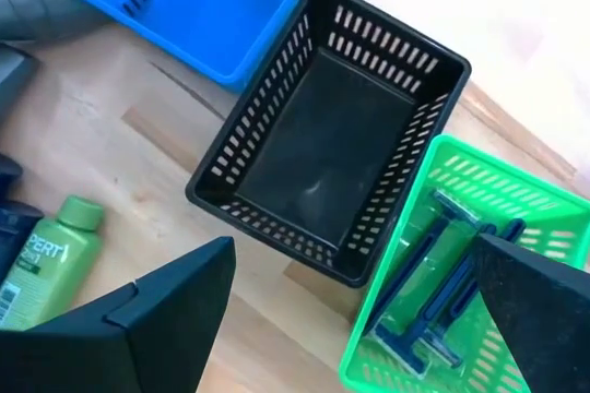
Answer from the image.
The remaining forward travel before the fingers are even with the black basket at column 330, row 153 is 6 in.
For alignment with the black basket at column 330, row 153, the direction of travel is left.
